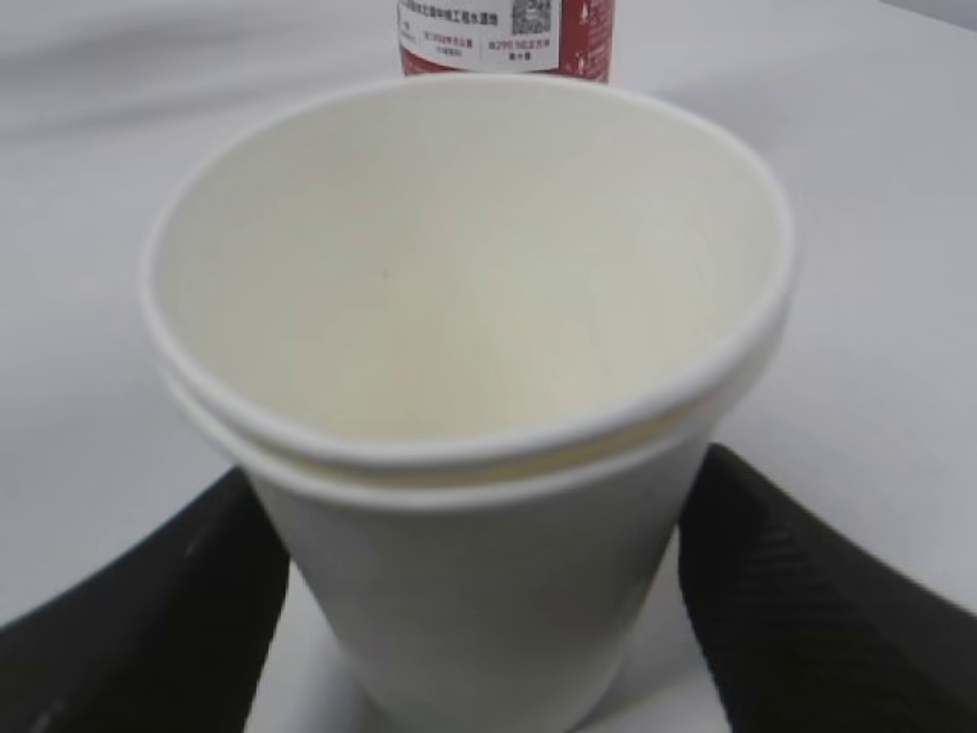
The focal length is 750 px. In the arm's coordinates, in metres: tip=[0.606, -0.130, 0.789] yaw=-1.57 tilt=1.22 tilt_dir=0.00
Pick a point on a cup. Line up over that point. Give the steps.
Cup: at (466, 309)
Where the gripper would land: (480, 579)
Offset right in the image ~ -0.004 m
Offset up in the image ~ 0.026 m
Image right, in the arm's axes = (cos(yaw), sin(yaw)) = (cos(-1.57), sin(-1.57)) = (0.001, -1.000)
Image up, in the arm's axes = (-sin(yaw), cos(yaw)) = (1.000, 0.001)
Move = offset right * image right + offset up * image up = -0.004 * (0.001, -1.000) + 0.026 * (1.000, 0.001) = (0.026, 0.004) m
Goal = tip + move = (0.606, -0.130) + (0.026, 0.004) = (0.632, -0.126) m
Distance to move = sqrt(0.026**2 + 0.004**2) = 0.026 m
Already lined up (within 0.02 m)? 0.026 >= 0.02, so no
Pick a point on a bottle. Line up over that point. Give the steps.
Bottle: at (507, 37)
Where the gripper would land: (480, 579)
Offset right in the image ~ 0.007 m
Offset up in the image ~ 0.136 m
Image right, in the arm's axes = (cos(yaw), sin(yaw)) = (cos(-1.57), sin(-1.57)) = (0.001, -1.000)
Image up, in the arm's axes = (-sin(yaw), cos(yaw)) = (1.000, 0.001)
Move = offset right * image right + offset up * image up = 0.007 * (0.001, -1.000) + 0.136 * (1.000, 0.001) = (0.136, -0.007) m
Goal = tip + move = (0.606, -0.130) + (0.136, -0.007) = (0.742, -0.137) m
Distance to move = sqrt(0.136**2 + (-0.007)**2) = 0.136 m
Already lined up (within 0.02 m)? 0.136 >= 0.02, so no
